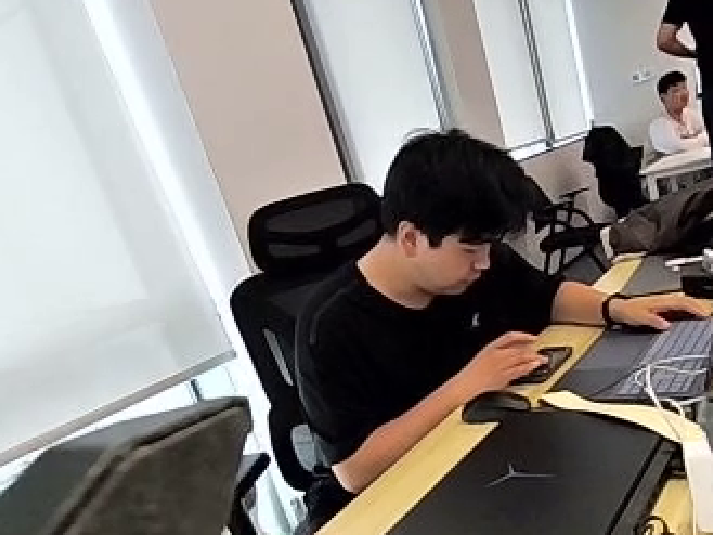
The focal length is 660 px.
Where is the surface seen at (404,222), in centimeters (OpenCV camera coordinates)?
(7.4, -6.8, 102.7)

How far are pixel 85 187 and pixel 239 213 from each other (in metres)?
0.363

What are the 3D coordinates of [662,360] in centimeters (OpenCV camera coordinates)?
(45.7, 13.5, 92.3)

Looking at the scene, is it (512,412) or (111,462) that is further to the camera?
(512,412)

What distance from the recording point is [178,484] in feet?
0.268

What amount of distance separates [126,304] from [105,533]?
1788 millimetres

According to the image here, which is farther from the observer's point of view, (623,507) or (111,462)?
(623,507)

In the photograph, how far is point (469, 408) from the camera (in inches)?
38.04

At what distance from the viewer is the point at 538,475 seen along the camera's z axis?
68.8 centimetres

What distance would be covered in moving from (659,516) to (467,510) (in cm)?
20.2

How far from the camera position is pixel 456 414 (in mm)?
1005

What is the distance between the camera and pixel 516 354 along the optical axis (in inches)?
41.59

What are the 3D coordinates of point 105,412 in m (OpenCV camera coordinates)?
(-0.596, 0.357, 1.686)

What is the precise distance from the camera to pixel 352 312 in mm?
1113

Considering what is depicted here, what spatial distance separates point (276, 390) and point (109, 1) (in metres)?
0.943

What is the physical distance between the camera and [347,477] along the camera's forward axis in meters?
1.055

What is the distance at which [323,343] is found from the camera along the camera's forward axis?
110.0 centimetres

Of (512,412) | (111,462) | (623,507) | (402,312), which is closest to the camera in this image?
(111,462)

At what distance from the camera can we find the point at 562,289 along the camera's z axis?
1.313 m

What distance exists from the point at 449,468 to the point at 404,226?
1.262 feet

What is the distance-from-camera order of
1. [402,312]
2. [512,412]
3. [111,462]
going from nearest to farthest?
[111,462] → [512,412] → [402,312]

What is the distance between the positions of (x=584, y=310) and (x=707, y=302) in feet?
0.765

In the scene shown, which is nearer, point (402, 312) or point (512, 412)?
point (512, 412)
